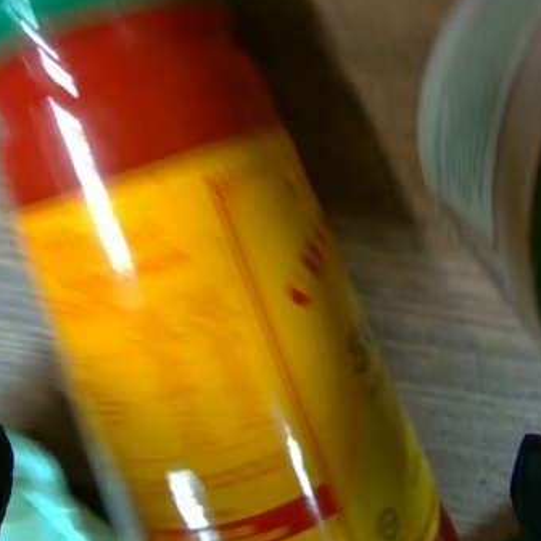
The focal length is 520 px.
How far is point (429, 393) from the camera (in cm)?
12.6
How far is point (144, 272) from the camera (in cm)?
6.7
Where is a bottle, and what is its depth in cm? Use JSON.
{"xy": [258, 454], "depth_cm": 7.0}
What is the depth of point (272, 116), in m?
0.076
